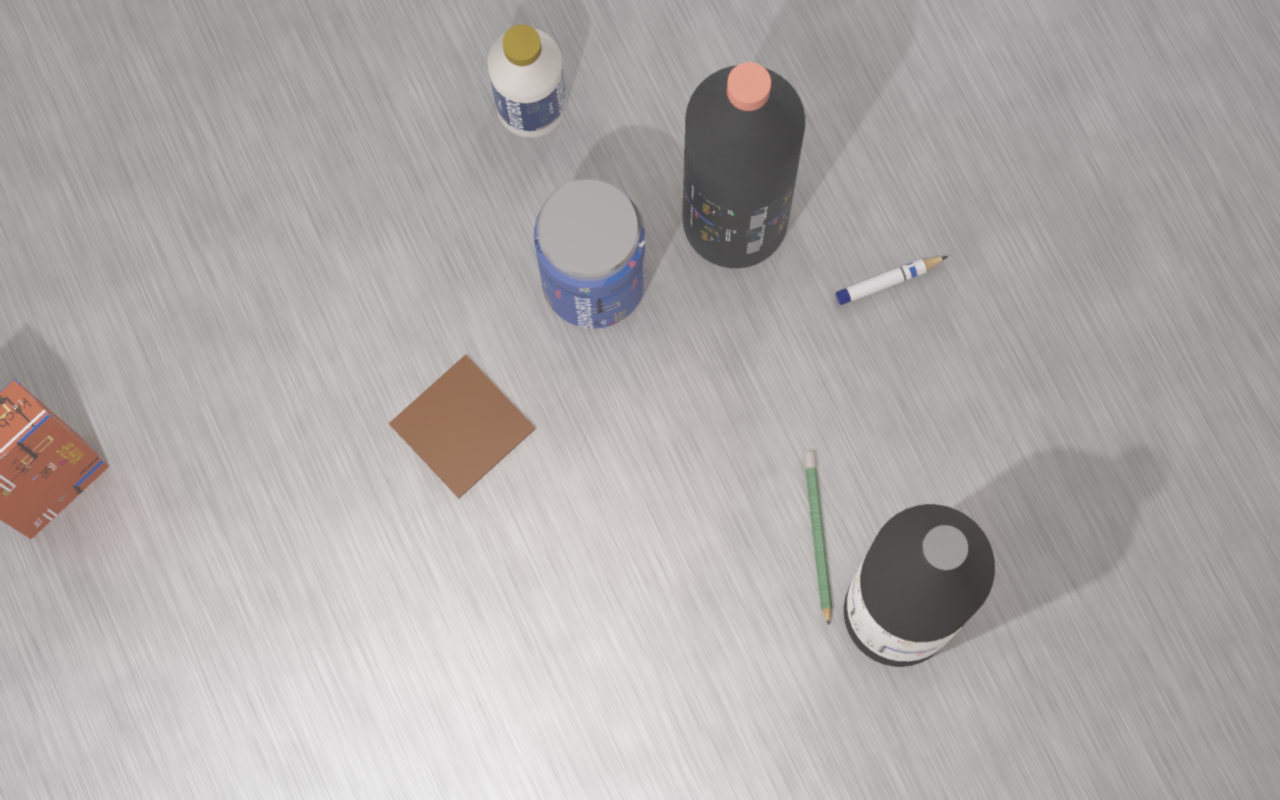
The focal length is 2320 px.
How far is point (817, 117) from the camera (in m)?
1.941
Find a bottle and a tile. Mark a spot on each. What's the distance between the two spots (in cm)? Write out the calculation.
Bottle: at (527, 81), depth ≈ 183.5 cm
Tile: at (462, 426), depth ≈ 187.8 cm
Gap across the image ≈ 27.8 cm
Depth gap = 187.8 − 183.5 = 4.3 cm
Distance = √(gap across the image² + depth gap²) = √(27.8² + 4.3²) = 28.1 cm
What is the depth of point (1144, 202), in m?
1.922
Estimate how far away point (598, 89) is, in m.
1.948
